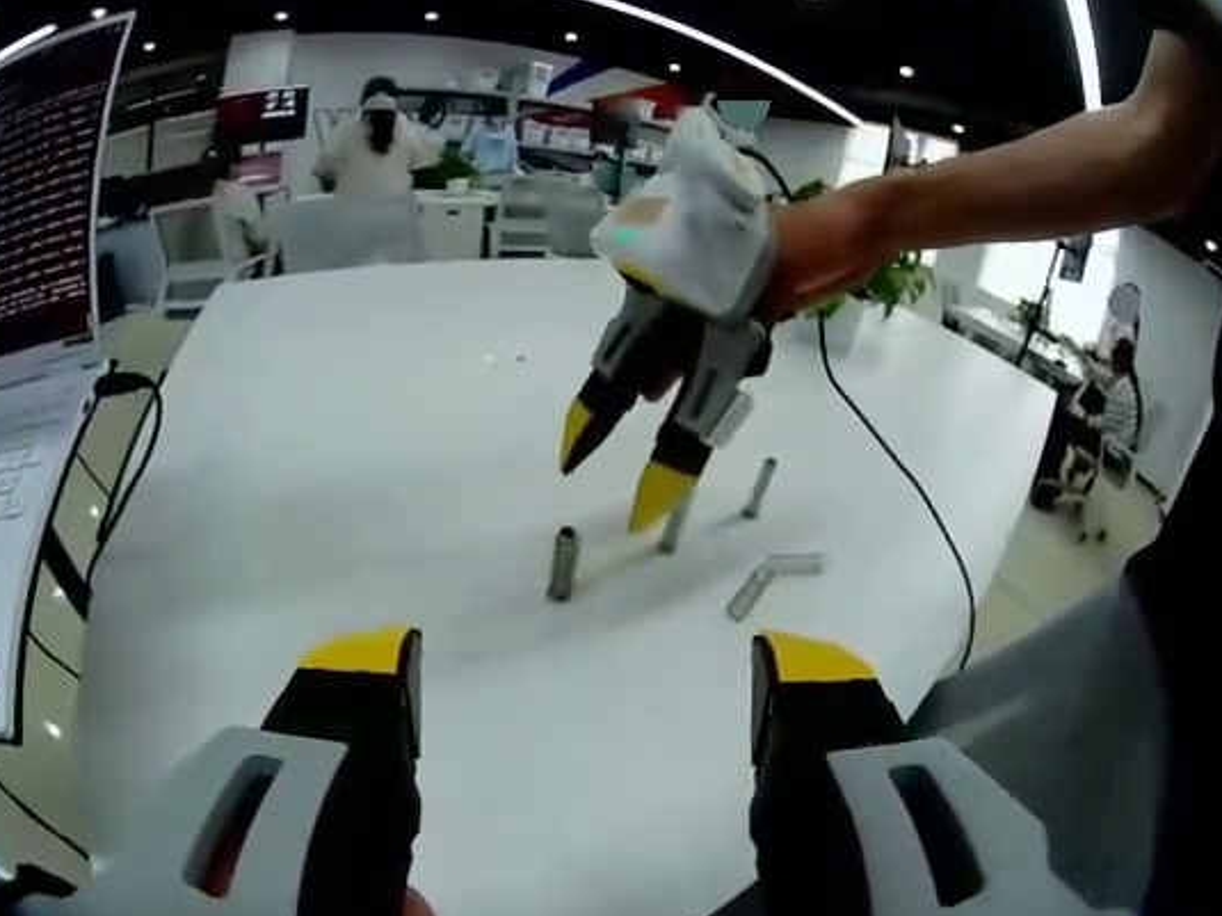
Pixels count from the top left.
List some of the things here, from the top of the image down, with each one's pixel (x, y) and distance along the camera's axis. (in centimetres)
- black computer monitor: [263, 115]; 209.5 cm
- green potted plant: [453, 163]; 326.3 cm
- gray office chair: [579, 209]; 269.7 cm
- gray office chair: [519, 229]; 287.6 cm
- gray office chair: [327, 231]; 108.2 cm
- green potted plant: [905, 279]; 77.2 cm
- small metal cylinder: [567, 544]; 28.0 cm
- small metal cylinder: [782, 563]; 34.9 cm
- small metal cylinder: [743, 601]; 31.7 cm

